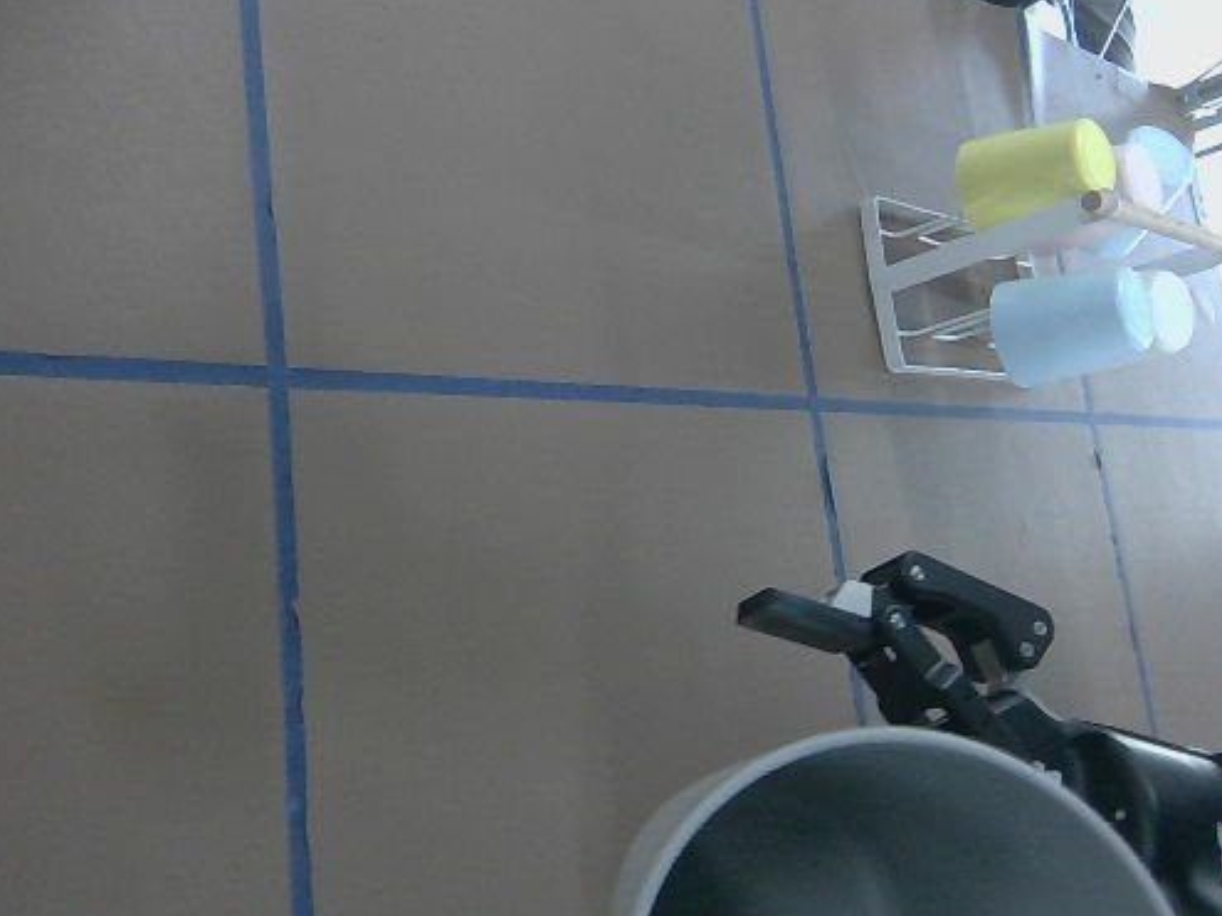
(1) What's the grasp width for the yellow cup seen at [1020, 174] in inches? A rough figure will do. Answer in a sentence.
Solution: The yellow cup seen at [1020, 174] is approximately 2 in in width.
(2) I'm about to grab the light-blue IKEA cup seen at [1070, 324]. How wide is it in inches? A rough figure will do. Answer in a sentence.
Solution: The true width of the light-blue IKEA cup seen at [1070, 324] is 3 in.
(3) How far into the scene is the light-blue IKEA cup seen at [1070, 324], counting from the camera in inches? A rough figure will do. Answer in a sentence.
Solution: The light-blue IKEA cup seen at [1070, 324] sits 31 in from the camera.
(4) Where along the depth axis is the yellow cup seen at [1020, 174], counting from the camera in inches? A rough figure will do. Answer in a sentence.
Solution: The z-distance from the camera to the yellow cup seen at [1020, 174] is 30 in.
